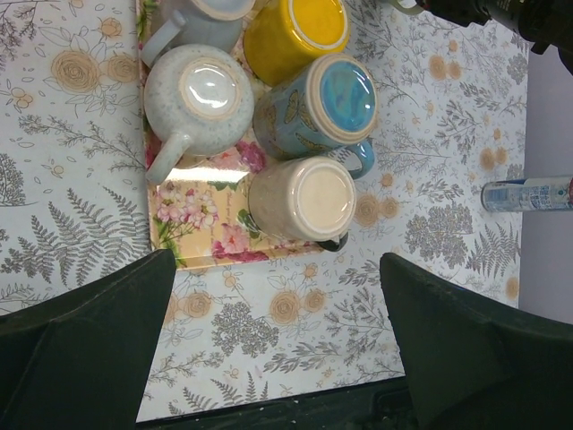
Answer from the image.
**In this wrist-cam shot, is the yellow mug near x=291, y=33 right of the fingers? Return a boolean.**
True

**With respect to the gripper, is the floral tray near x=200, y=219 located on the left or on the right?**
Left.

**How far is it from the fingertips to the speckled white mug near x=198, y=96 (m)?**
0.19 meters.

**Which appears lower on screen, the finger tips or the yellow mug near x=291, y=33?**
The finger tips.

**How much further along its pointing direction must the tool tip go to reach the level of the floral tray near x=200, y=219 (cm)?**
16 centimeters.

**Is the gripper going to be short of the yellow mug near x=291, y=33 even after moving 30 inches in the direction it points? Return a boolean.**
False

